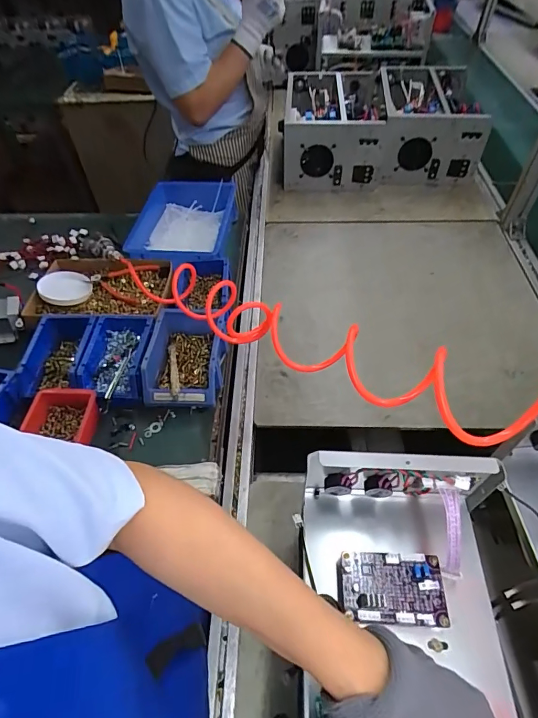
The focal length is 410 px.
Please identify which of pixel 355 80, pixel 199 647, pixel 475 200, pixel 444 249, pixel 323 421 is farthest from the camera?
pixel 355 80

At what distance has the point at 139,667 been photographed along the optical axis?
1.019 feet

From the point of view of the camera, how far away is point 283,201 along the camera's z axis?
1108 mm

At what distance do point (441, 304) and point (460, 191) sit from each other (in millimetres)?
473

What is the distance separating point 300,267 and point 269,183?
399 mm

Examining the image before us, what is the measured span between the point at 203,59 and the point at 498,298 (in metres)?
0.833

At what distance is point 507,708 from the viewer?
0.350m

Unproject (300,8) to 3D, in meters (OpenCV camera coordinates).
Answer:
(0.102, -1.131, 1.329)

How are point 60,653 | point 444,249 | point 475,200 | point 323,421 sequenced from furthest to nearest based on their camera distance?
point 475,200, point 444,249, point 323,421, point 60,653

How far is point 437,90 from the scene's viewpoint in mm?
1115

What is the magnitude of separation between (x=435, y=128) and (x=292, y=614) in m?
1.153

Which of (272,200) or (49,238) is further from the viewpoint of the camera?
(272,200)

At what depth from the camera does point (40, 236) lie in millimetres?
1035

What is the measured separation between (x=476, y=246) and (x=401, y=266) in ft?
0.659

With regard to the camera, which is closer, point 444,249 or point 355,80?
point 444,249

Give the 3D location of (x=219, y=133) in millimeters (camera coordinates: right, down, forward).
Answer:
(-129, -593, 1085)

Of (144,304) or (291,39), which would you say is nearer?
(144,304)

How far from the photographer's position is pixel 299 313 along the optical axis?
86.2 cm

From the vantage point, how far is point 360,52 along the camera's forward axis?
1350 mm

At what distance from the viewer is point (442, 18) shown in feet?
6.596

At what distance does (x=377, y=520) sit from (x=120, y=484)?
0.323m

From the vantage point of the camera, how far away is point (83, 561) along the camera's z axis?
26.6 cm

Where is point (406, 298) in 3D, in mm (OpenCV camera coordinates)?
(296, -129, 886)
